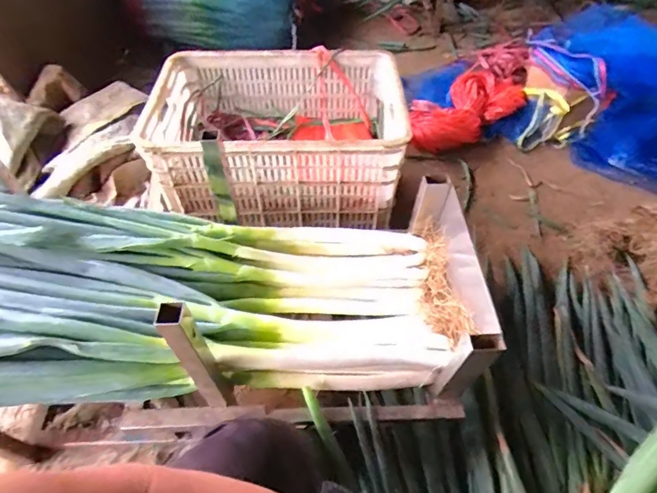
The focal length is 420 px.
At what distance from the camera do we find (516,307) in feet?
2.818

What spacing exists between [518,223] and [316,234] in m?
0.586

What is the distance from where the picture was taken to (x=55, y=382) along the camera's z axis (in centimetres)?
51.7

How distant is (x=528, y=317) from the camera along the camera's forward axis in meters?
0.821

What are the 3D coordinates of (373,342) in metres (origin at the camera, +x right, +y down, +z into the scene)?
(0.066, 0.143, 0.626)

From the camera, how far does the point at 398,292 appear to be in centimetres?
67.9

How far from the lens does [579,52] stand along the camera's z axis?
1026 mm

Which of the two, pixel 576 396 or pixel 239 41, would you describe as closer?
pixel 576 396

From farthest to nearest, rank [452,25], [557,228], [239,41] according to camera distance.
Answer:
[452,25] → [239,41] → [557,228]

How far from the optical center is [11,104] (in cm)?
105.5

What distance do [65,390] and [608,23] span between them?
4.947ft

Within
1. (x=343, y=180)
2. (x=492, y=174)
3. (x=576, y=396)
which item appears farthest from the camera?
(x=492, y=174)

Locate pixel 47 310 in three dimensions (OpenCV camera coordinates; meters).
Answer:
(-0.363, 0.083, 0.543)

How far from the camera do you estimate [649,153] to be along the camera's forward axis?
1045 millimetres

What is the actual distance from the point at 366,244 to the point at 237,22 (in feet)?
3.305

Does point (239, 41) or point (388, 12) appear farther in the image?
point (388, 12)

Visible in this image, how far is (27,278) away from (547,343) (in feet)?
2.792

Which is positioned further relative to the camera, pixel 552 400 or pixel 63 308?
pixel 552 400

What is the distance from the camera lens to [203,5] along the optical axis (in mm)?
1337

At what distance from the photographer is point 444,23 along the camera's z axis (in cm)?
155.8

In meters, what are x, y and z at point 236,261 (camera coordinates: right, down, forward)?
(-0.141, 0.023, 0.646)

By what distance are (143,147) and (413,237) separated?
51.7 centimetres

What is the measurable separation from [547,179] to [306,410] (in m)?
0.890
